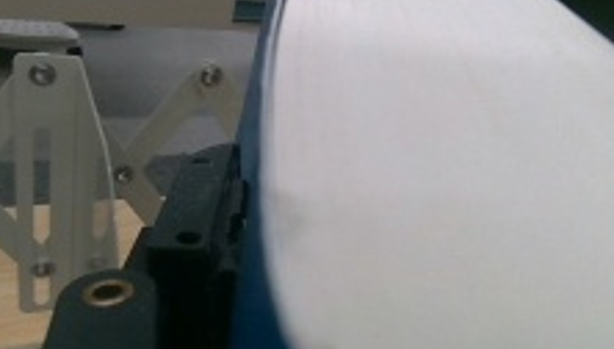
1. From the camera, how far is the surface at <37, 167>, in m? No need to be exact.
Roughly 0.28 meters
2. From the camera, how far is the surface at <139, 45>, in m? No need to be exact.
Roughly 2.05 meters
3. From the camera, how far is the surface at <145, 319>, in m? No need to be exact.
Roughly 0.07 meters
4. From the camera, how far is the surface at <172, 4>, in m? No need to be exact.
Roughly 1.41 meters
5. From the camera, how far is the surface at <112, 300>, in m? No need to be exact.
Roughly 0.07 meters
